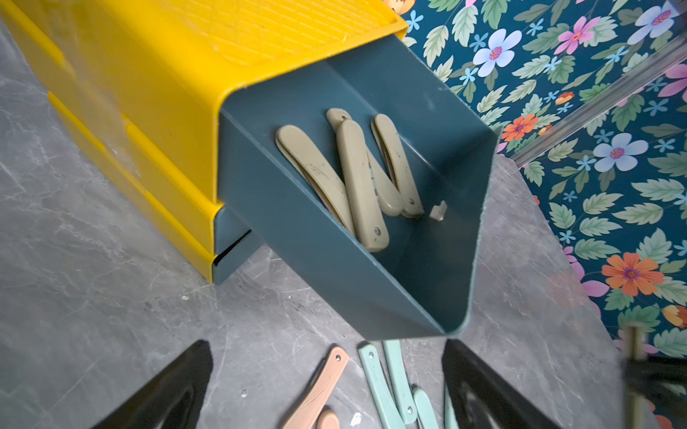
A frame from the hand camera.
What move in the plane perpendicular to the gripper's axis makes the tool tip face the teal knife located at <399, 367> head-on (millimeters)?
81 millimetres right / 193 millimetres down.
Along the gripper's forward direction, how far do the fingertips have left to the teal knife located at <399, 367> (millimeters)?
117 millimetres.
